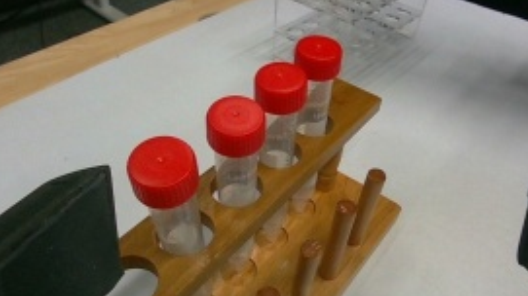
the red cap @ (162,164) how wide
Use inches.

About 0.8in.

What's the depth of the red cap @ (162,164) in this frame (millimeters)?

About 126mm.

